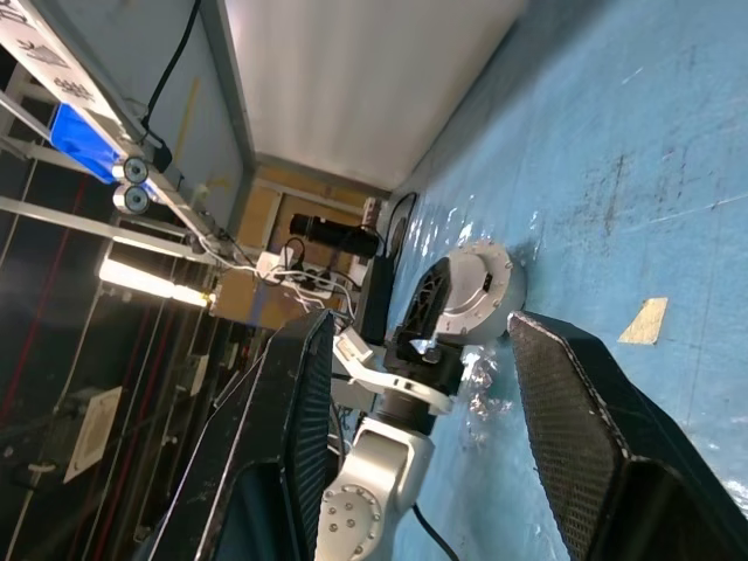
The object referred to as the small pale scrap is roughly 0.028 m long.
